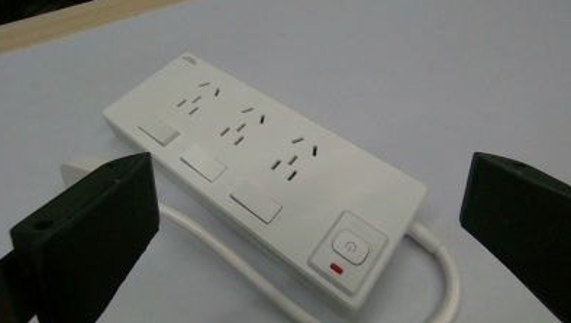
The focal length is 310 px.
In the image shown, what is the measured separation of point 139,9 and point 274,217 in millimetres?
329

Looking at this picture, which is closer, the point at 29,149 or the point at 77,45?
the point at 29,149

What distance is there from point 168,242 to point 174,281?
0.081ft

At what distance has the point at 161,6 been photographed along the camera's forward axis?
0.365 meters

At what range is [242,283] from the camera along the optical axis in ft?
0.594

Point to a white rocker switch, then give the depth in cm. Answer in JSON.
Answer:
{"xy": [255, 202], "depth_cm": 18.1}

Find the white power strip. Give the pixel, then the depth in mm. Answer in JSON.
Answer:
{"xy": [271, 174], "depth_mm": 192}

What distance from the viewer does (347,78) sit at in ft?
0.886

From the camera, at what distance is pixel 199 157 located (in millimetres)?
200

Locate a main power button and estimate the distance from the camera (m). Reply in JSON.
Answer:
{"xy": [348, 248], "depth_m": 0.163}

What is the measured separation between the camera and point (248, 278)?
16.9 centimetres

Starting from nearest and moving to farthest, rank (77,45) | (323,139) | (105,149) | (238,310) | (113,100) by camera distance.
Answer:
(238,310) < (323,139) < (105,149) < (113,100) < (77,45)

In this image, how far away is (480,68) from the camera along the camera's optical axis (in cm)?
27.3

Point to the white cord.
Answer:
[451, 278]

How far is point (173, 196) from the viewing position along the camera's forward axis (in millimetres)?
214

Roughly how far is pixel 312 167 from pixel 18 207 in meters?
0.202

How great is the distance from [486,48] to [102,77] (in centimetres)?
35.4

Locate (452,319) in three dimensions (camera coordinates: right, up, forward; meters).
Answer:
(0.089, -0.084, 0.165)

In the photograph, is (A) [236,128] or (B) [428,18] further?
(B) [428,18]

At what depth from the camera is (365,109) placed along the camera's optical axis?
0.821 feet

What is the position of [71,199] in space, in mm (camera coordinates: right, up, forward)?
(-45, -8, 66)
